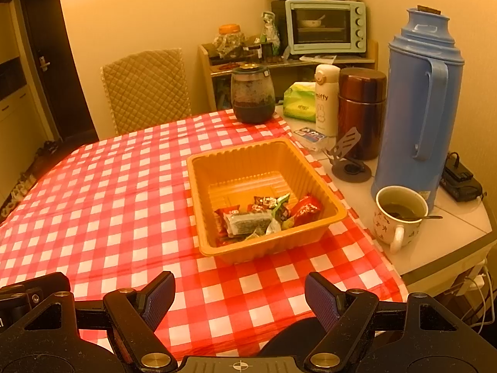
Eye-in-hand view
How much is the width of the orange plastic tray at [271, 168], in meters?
approx. 0.216 meters

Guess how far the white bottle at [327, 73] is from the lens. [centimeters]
approx. 61.8 centimeters

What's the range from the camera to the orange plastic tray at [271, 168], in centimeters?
approx. 61.2 centimeters

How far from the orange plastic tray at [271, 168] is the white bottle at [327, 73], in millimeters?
approx. 276 millimeters

